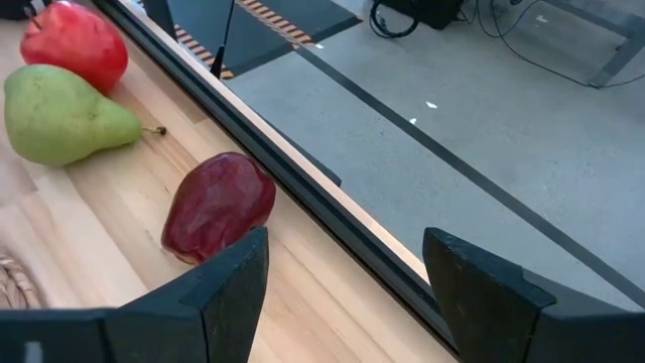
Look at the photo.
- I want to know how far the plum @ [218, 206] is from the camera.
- 0.215 m.
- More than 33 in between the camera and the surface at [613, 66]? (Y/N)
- Y.
